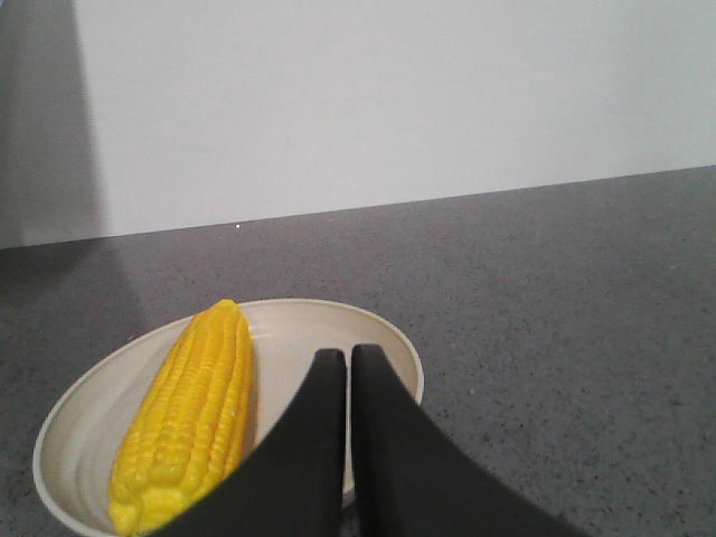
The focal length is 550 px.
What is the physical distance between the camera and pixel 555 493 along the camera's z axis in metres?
0.238

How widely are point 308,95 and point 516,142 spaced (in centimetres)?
24.3

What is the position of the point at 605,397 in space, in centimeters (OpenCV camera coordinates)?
(13.7, 7.9, 29.1)

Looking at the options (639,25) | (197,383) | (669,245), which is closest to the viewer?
(197,383)

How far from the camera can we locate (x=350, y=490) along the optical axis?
231 millimetres

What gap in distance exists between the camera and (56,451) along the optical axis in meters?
0.267

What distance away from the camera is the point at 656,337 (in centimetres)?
33.7

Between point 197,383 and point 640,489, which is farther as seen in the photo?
point 197,383

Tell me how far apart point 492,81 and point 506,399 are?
0.415 m

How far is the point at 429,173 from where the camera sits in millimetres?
645

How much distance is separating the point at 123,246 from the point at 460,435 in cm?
45.8

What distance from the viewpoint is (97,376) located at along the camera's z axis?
0.322m

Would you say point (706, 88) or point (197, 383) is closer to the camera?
point (197, 383)

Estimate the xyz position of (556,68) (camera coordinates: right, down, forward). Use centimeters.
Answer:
(23.1, -19.5, 60.5)

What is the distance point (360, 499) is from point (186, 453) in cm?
15.8

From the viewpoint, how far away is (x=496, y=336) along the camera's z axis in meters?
0.358

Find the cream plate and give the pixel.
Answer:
[379, 337]

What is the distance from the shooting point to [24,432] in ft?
1.049
